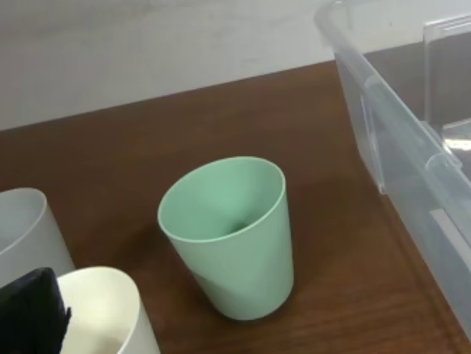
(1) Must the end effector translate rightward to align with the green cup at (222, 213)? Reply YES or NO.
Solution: NO
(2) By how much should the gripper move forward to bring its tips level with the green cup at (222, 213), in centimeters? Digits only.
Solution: 19.0
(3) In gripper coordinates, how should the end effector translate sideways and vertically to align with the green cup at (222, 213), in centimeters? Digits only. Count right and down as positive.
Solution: [-4.5, 12.2]
